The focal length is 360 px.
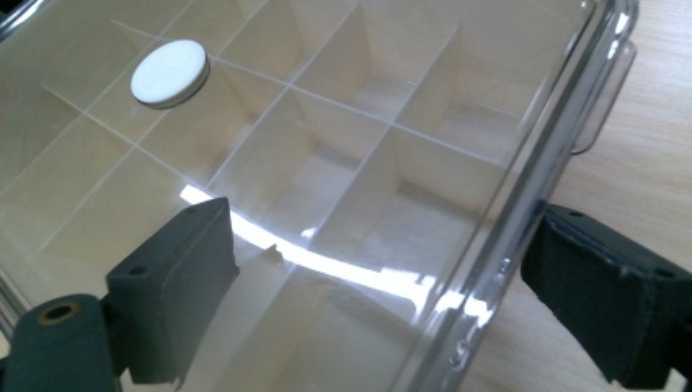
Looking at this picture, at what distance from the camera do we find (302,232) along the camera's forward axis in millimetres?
185

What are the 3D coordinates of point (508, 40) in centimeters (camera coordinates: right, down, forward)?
(7.2, -6.9, 15.4)

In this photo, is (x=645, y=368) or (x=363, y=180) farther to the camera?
(x=363, y=180)

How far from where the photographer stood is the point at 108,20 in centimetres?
24.0

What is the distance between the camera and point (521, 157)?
3.62 inches

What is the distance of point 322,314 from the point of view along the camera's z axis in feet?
0.536

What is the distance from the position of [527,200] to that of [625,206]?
10.4cm

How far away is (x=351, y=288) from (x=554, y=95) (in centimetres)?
11.2

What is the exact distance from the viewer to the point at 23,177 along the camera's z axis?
0.194 m

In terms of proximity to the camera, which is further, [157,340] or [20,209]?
[20,209]

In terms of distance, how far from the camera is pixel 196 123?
0.646 feet

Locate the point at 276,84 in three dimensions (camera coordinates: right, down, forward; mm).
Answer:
(-34, -56, 175)

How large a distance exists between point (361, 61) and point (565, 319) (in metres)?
0.168

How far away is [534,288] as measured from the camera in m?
0.089

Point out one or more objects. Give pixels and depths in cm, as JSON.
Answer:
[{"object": "disc", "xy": [170, 72], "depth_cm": 14.5}]

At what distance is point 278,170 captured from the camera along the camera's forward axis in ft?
0.611

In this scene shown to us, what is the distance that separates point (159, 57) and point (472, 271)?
0.151 m

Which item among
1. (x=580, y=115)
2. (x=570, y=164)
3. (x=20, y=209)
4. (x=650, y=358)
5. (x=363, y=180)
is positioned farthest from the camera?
(x=20, y=209)
